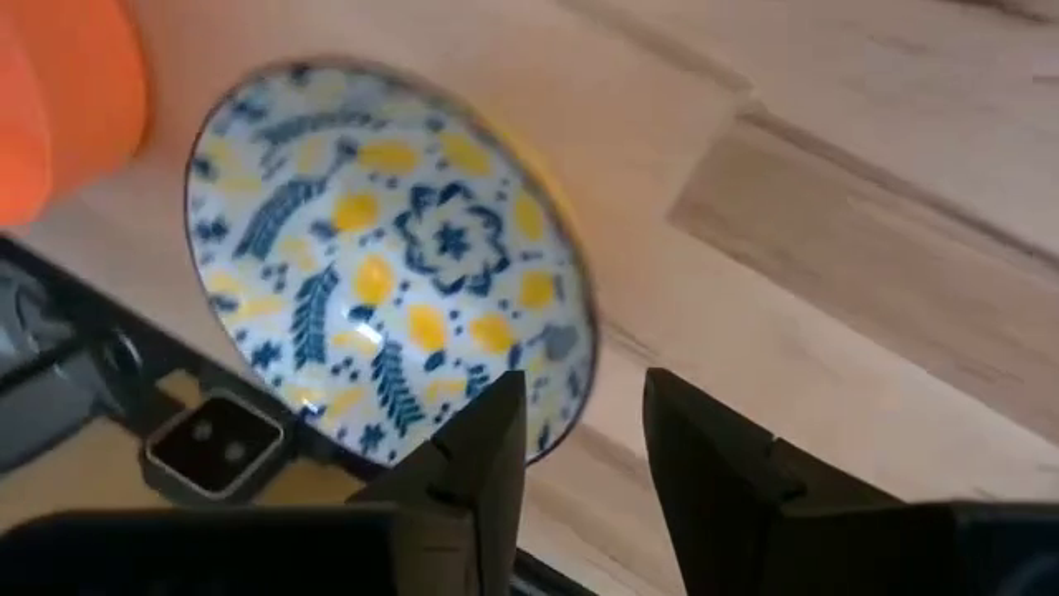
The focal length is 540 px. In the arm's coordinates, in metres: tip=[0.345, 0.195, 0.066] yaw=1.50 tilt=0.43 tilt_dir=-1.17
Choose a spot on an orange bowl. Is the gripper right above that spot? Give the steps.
Orange bowl: pixel (71, 65)
Where the gripper would land: (657, 245)
Gap right in the image ≈ -0.189 m
Gap up in the image ≈ 0.048 m
Image right, in the arm's axes = (cos(yaw), sin(yaw)) = (cos(1.50), sin(1.50)) = (0.071, 0.997)
Image up, in the arm's axes = (-sin(yaw), cos(yaw)) = (-0.997, 0.071)
Move = gap right × image right + gap up × image up = -0.189 × (0.071, 0.997) + 0.048 × (-0.997, 0.071) = (-0.061, -0.185) m
Target = tip + move = (0.345, 0.195) + (-0.061, -0.185) = (0.284, 0.010) m
Length of the move = √((-0.061)² + (-0.185)²) = 0.195 m
Lined up (within 0.02 m)? 0.195 ≥ 0.02, so no
